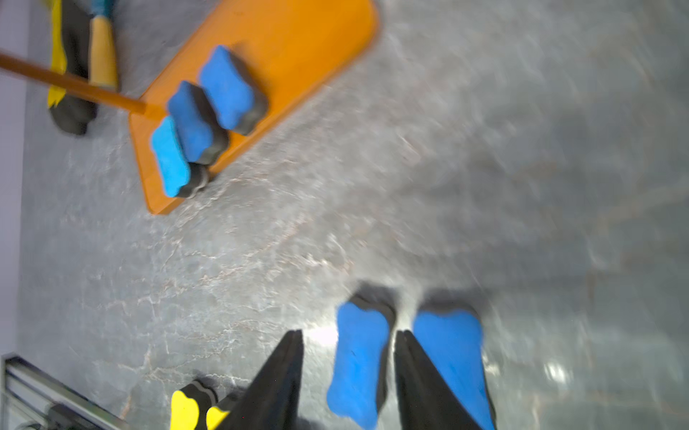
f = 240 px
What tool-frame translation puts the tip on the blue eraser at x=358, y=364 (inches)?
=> 0.3 inches right, 2.6 inches down and 1.4 inches forward to reach the blue eraser at x=358, y=364.
